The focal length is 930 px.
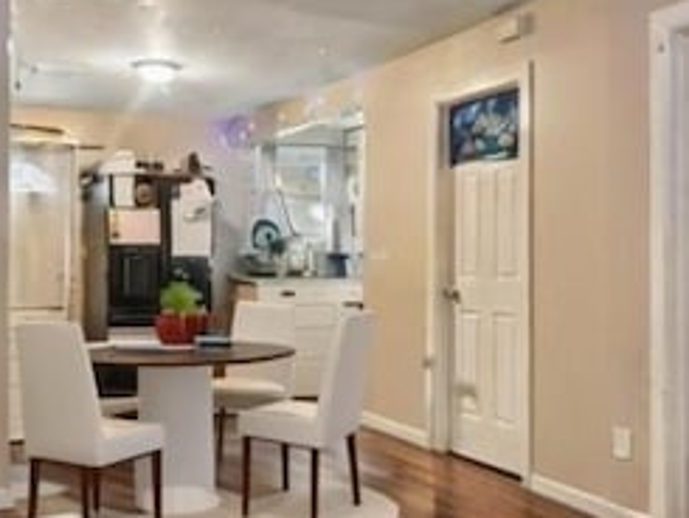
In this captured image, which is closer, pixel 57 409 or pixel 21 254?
pixel 57 409

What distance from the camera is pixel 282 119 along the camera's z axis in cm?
773

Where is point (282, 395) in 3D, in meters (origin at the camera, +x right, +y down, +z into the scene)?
(-0.34, 0.72, 4.97)

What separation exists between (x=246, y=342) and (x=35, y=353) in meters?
1.52

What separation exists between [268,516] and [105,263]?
3420 mm

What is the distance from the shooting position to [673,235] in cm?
386

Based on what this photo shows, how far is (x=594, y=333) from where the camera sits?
4288 millimetres

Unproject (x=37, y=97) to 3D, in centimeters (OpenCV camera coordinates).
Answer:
(-240, -126, 713)

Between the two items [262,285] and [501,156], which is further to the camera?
[262,285]

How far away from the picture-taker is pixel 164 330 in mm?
4543

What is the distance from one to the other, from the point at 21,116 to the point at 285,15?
11.2 feet

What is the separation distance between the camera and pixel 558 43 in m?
4.53

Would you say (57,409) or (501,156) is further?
(501,156)

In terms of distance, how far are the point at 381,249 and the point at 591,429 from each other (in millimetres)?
2232

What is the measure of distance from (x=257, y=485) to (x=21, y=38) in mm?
2911

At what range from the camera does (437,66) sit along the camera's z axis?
5565 mm

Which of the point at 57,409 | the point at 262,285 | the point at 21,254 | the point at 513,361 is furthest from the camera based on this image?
the point at 262,285

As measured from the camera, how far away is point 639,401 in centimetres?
402

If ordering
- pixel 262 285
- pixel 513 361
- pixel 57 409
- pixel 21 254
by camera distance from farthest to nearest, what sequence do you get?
pixel 262 285
pixel 21 254
pixel 513 361
pixel 57 409

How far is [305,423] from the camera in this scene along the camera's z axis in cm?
412

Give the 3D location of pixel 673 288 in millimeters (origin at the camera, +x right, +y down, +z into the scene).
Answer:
(1320, 116, 3853)

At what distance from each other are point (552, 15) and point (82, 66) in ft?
10.4

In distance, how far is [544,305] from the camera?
15.2ft
